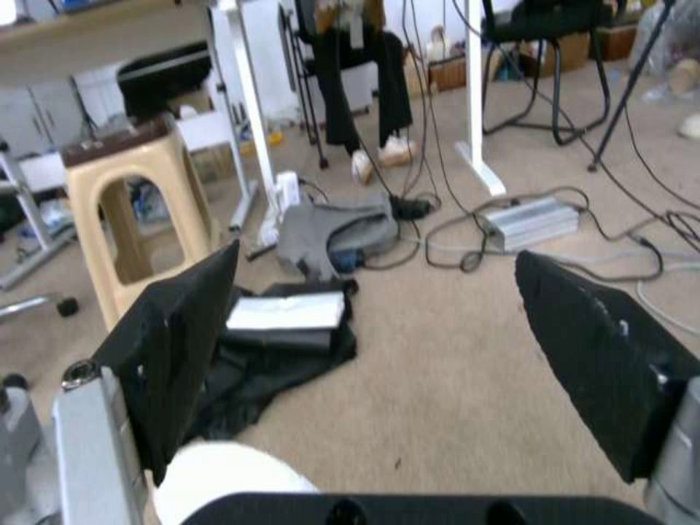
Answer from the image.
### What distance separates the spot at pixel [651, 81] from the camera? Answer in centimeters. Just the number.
206.5

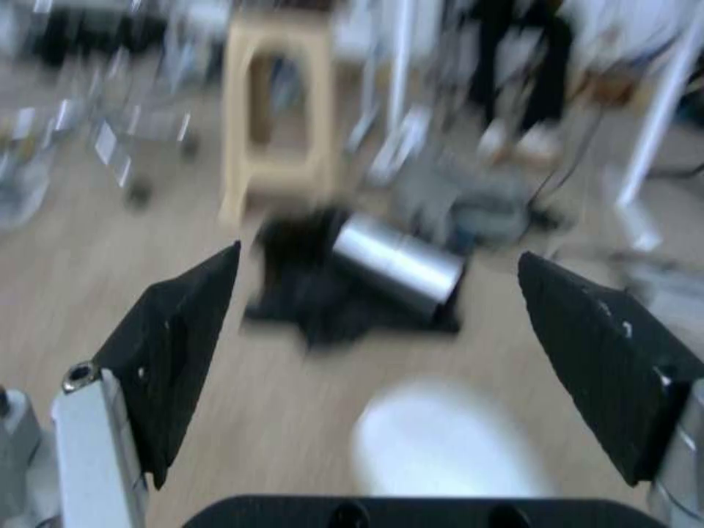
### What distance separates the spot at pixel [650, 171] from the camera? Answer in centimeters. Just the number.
69.4

